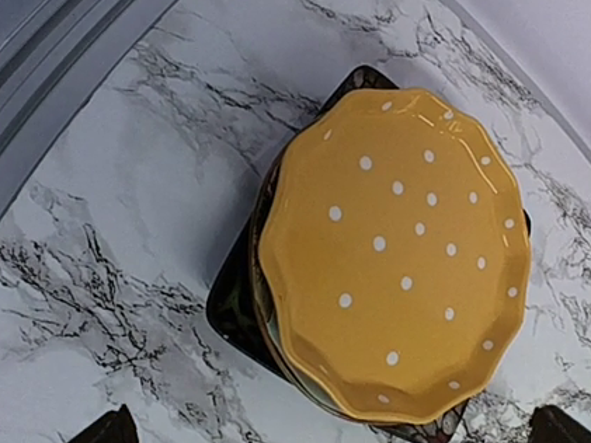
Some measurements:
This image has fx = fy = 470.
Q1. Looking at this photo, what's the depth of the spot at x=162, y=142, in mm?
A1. Roughly 258 millimetres from the viewpoint.

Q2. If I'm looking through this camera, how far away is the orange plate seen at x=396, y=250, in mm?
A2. About 268 millimetres.

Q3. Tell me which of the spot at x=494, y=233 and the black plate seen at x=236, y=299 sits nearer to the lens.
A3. the black plate seen at x=236, y=299

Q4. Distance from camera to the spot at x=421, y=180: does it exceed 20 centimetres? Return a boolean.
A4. true

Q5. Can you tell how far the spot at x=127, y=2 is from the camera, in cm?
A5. About 27 centimetres from the camera.

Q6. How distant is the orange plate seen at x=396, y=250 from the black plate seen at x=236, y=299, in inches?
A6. ~4 inches

